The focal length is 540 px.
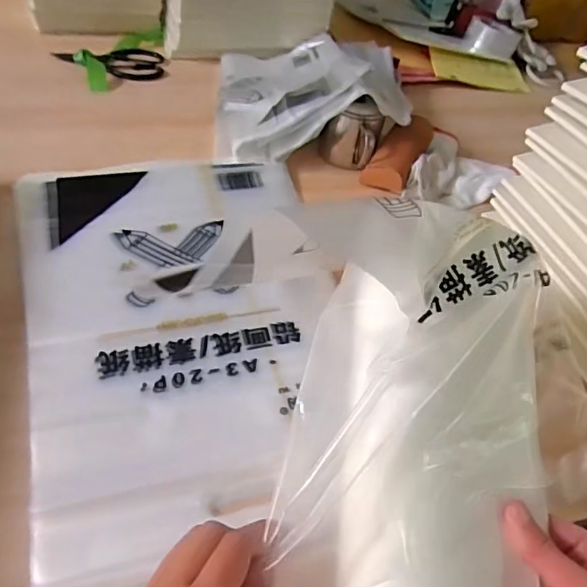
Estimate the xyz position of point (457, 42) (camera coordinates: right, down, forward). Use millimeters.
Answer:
(332, -508, 1083)

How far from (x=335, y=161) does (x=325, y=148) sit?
0.93 inches

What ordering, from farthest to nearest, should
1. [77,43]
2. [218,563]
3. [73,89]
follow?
[77,43]
[73,89]
[218,563]

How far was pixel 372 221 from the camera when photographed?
1.337 ft

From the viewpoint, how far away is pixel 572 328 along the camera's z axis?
23.28 inches

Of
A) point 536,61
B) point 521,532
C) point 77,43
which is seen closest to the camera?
point 521,532

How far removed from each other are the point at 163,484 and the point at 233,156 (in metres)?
0.45

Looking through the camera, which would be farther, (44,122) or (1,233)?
(44,122)

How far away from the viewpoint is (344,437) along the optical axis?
30.8cm

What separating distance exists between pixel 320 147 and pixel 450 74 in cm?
36.6

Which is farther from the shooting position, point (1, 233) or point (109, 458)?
point (1, 233)

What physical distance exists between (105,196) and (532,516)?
556 mm

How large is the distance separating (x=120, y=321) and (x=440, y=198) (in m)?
0.47

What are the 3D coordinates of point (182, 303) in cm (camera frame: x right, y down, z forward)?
(-11.7, 1.1, 56.5)

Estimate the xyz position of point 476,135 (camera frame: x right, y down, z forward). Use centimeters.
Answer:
(32.2, -27.8, 94.2)

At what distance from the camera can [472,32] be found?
1.06 meters

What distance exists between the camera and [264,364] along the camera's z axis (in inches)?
20.79

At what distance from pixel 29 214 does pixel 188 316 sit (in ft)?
0.77

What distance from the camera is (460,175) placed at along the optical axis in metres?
0.79

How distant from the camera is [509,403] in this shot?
36.8 cm

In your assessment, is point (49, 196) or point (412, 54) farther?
point (412, 54)

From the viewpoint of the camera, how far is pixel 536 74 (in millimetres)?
1069

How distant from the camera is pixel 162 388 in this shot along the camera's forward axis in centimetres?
49.7
